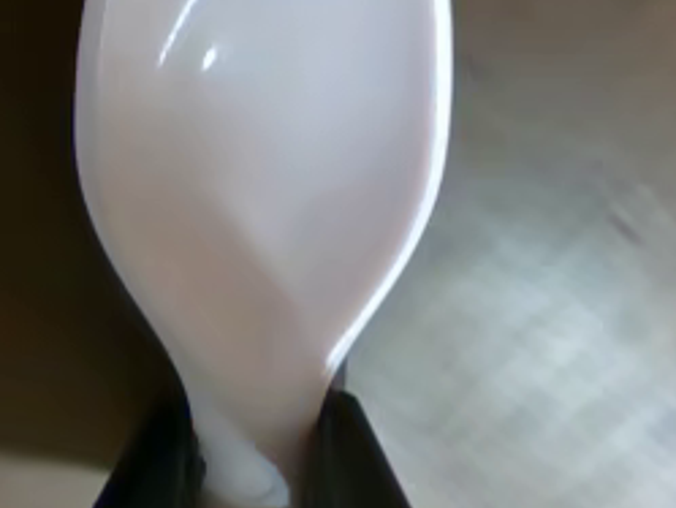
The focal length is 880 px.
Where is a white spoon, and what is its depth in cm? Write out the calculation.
Location: (264, 28)
Edges: (85, 196), (433, 196)
Apparent size = 433 - 85 = 348 px
Physical size: about 3.3 cm
Distance = focal length * physical size / apparent size = 880 * 3.3 / 348 = 8.3 cm
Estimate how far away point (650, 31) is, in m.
0.086
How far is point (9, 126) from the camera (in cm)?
8.4
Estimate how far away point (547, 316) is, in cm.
9.6
